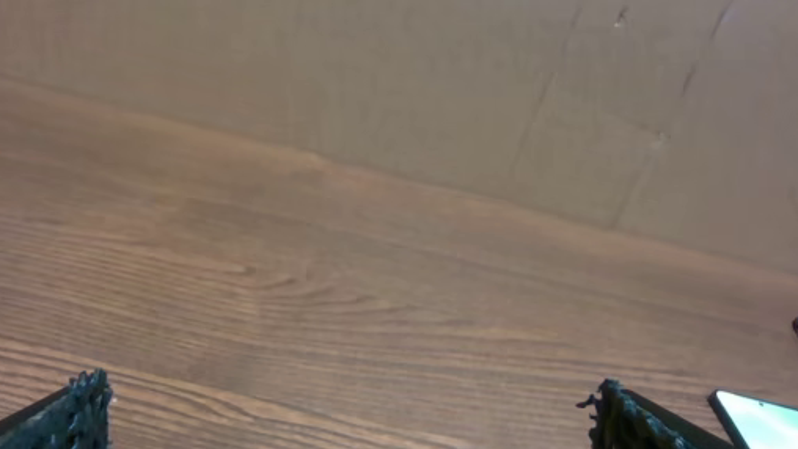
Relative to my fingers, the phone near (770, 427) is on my right.
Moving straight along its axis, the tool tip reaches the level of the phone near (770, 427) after 18.9 cm.
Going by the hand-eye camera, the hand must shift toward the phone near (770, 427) down.
